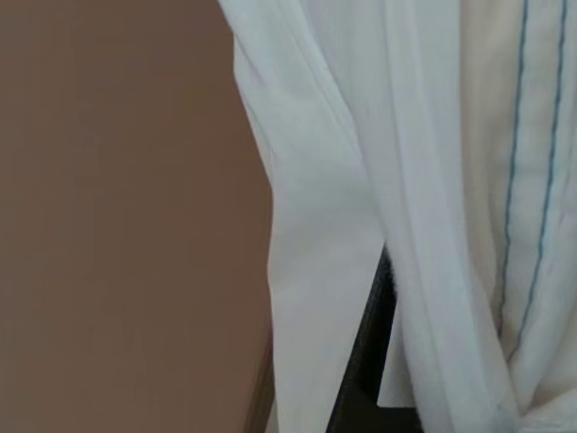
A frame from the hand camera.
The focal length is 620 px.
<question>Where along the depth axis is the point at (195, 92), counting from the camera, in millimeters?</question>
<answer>1077mm.</answer>
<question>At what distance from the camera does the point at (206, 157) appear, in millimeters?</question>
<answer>1097mm.</answer>
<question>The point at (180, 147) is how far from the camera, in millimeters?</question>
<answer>1073mm.</answer>
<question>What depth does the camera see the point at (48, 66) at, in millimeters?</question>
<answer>968mm.</answer>
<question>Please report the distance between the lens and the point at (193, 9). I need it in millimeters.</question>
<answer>1060mm.</answer>
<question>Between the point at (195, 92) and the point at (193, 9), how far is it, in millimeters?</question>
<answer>131mm.</answer>
